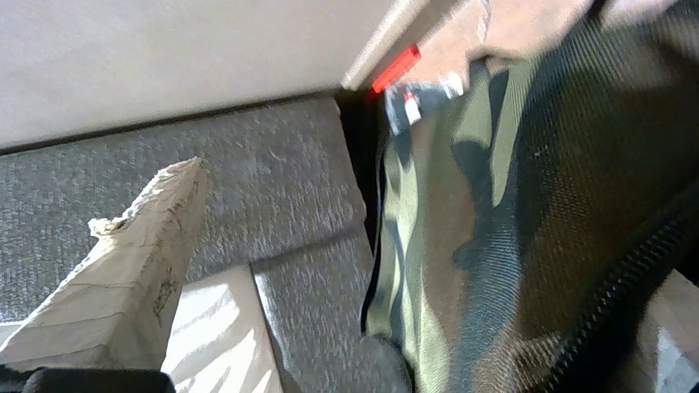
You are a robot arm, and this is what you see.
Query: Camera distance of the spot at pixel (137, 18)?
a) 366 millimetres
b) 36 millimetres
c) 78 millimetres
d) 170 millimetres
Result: a
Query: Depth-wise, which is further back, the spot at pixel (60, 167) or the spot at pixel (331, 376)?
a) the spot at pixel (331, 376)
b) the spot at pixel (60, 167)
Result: a
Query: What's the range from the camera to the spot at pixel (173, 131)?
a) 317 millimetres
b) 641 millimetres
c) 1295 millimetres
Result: b
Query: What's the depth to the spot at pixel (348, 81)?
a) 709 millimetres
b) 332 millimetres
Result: a
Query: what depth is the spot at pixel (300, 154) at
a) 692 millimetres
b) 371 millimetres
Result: a
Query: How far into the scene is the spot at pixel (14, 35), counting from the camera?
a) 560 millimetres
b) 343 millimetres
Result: b
